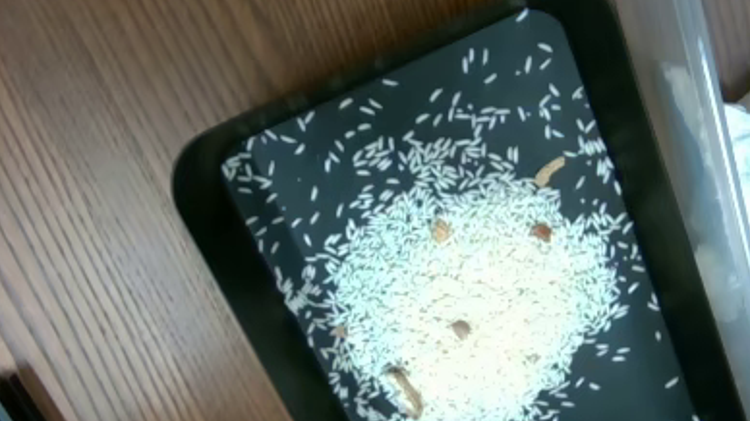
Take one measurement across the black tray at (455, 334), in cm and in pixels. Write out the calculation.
Real size ≈ 20.9 cm
Endpoints: (290, 409), (682, 231)
Size in pixels = √((682 - 290)² + (409 - 231)²) = 431 px
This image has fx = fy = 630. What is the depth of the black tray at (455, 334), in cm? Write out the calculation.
Distance = focal length × real size / size in pixels = 630 × 20.9 / 431 = 30.5 cm
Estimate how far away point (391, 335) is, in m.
0.315
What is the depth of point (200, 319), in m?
0.323
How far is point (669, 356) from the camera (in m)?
0.313
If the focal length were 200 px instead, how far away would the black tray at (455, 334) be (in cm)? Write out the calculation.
Distance = focal length × real size / size in pixels = 200 × 20.9 / 431 = 9.7 cm
